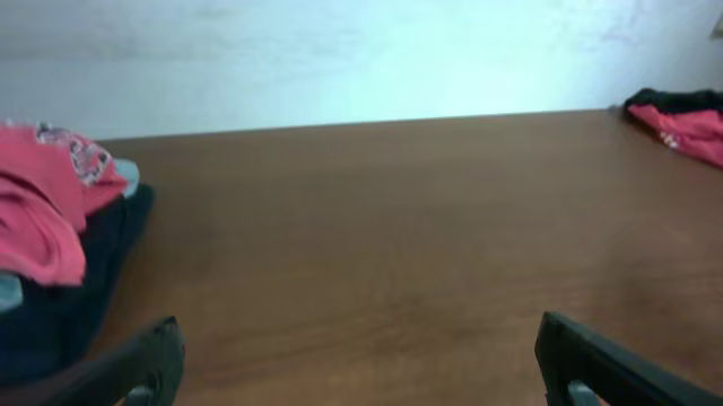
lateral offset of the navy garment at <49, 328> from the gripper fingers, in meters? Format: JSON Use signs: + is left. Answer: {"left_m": 0.207}
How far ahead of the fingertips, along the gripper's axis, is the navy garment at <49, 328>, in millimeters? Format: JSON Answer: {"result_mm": 108}
